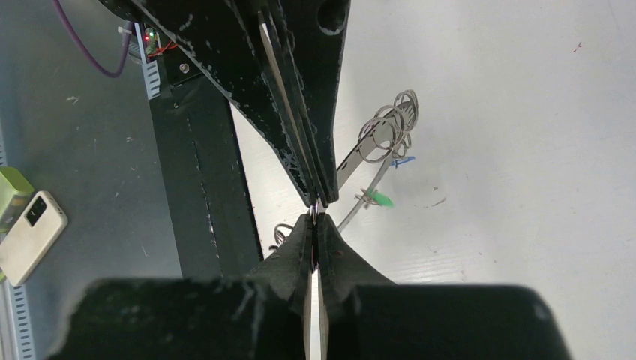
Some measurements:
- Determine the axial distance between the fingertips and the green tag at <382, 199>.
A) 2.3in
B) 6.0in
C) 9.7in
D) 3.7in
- B
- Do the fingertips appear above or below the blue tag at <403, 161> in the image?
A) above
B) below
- B
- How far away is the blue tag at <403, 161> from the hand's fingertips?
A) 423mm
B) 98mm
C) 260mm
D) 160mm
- C
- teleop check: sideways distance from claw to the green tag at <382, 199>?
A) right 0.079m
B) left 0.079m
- A
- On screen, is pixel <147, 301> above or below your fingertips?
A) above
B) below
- B
